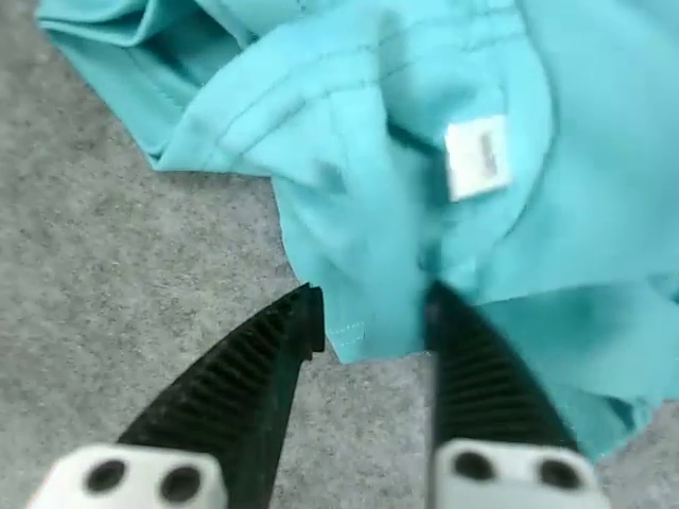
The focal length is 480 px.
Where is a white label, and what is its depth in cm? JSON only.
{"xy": [474, 142], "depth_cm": 13.2}
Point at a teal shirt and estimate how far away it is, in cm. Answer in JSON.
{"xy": [331, 98], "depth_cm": 12.2}
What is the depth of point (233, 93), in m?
0.124
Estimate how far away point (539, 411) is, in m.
0.087
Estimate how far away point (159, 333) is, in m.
0.191
